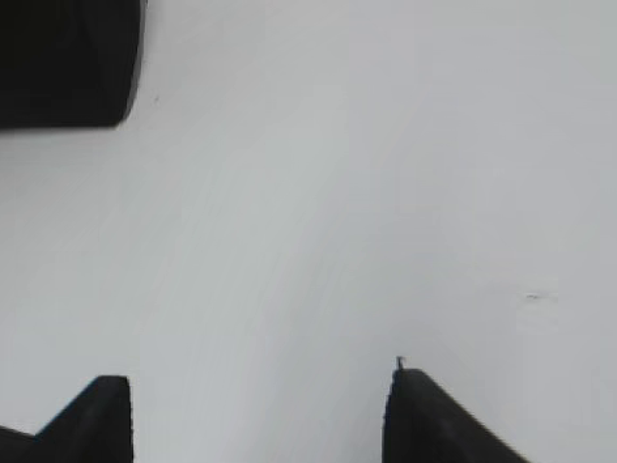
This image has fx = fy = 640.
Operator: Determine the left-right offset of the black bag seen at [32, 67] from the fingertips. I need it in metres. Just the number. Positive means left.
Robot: +0.134
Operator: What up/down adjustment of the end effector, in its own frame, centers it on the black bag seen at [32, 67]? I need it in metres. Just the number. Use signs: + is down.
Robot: -0.034
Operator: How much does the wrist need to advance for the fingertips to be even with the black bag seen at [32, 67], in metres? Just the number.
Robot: 0.319
